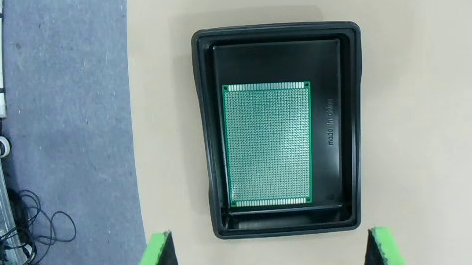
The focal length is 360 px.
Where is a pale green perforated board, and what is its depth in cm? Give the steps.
Position in the image: (267, 116)
Edges: (266, 84), (271, 205)
Apparent size = √((271 − 266)² + (205 − 84)²) = 121 px
Real size ≈ 11.7 cm
Distance = focal length × real size ÷ apparent size = 360 × 11.7 ÷ 121 = 34.8 cm
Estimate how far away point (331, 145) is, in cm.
33.4
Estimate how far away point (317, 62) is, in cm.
31.3
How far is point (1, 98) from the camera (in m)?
1.134
